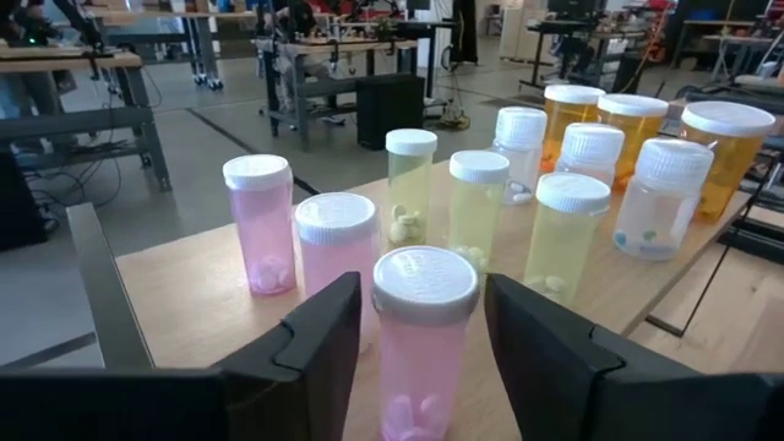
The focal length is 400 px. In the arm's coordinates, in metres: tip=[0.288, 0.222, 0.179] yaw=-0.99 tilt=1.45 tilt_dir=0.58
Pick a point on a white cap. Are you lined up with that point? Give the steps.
White cap: pixel (425, 279)
Where the gripper would land, going straight down: (431, 292)
Gap right in the image ≈ -0.002 m
Gap up in the image ≈ -0.007 m (measured in the arm's xy plane; from this camera angle, the point appears above the landing spot)
Image right, in the arm's axes = (cos(yaw), sin(yaw)) = (cos(-0.99), sin(-0.99)) = (0.549, -0.836)
Image up, in the arm's axes = (-sin(yaw), cos(yaw)) = (0.836, 0.549)
Move = gap right * image right + gap up * image up = -0.002 * (0.549, -0.836) + (-0.007) * (0.836, 0.549) = (-0.007, -0.002) m
New position = tip + move = (0.288, 0.222) + (-0.007, -0.002) = (0.281, 0.220) m
Length of the move = sqrt((-0.007)^2 + (-0.002)^2) = 0.007 m
Lined up (within 0.02 m)? 0.007 < 0.02, so yes
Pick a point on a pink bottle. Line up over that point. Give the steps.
Pink bottle: pixel (257, 173)
Where the gripper would land, going straight down: (431, 292)
Gap right in the image ≈ -0.065 m
Gap up in the image ≈ 0.062 m
Image right, in the arm's axes = (cos(yaw), sin(yaw)) = (cos(-0.99), sin(-0.99)) = (0.549, -0.836)
Image up, in the arm's axes = (-sin(yaw), cos(yaw)) = (0.836, 0.549)
Move = gap right * image right + gap up * image up = -0.065 * (0.549, -0.836) + 0.062 * (0.836, 0.549) = (0.016, 0.088) m
New position = tip + move = (0.288, 0.222) + (0.016, 0.088) = (0.304, 0.310) m
Length of the move = sqrt(0.016^2 + 0.088^2) = 0.089 m
Lined up before the move (within 0.02 m)? 0.089 >= 0.02, so no
